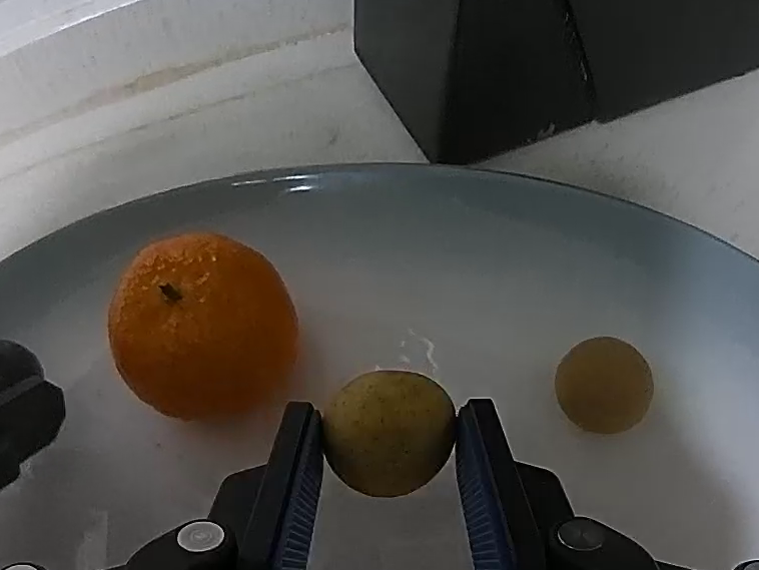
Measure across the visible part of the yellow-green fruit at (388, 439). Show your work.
True size ≈ 2.5 cm
Endpoints: (388, 370), (388, 497)
Size in the image = 497 - 370 = 127 px
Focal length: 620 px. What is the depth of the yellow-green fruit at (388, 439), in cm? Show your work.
Depth = focal length · true size / size in the image = 620 · 2.5 / 127 = 12.2 cm
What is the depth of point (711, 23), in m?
0.18
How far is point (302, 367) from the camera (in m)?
0.16
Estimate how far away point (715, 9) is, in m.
0.18
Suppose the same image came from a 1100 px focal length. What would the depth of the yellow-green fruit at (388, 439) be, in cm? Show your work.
Depth = focal length · true size / size in the image = 1100 · 2.5 / 127 = 21.7 cm
